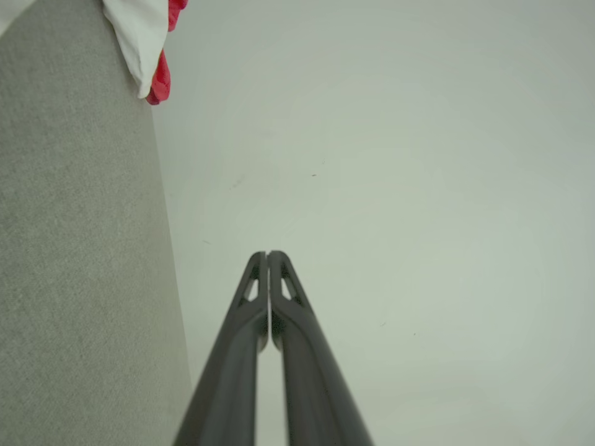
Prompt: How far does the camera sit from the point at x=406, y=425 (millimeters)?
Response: It's 1157 millimetres away.

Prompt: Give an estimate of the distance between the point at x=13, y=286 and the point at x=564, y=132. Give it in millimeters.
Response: Approximately 866 millimetres.

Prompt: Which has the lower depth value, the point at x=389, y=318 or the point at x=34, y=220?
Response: The point at x=34, y=220 is closer to the camera.

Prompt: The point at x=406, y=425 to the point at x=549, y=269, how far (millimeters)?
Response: The distance is about 736 millimetres.

